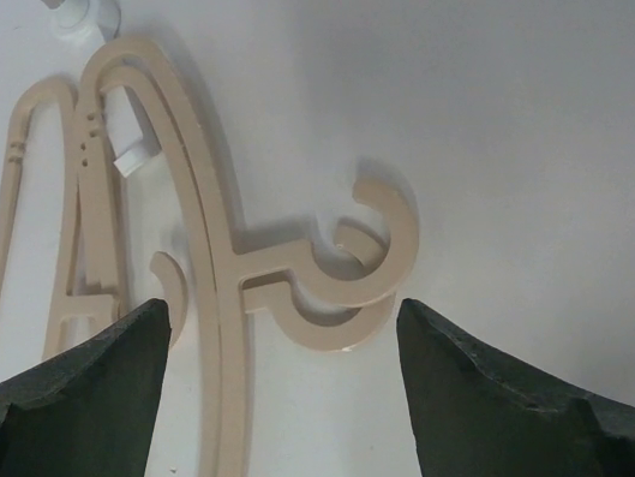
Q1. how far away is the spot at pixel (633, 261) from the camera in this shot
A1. Estimated at 11 in.

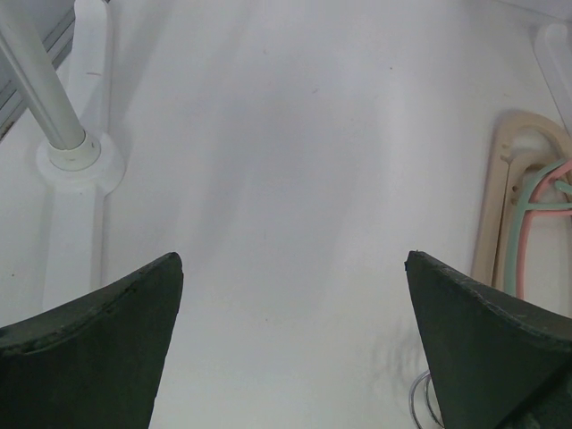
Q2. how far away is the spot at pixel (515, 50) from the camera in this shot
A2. Estimated at 18 in.

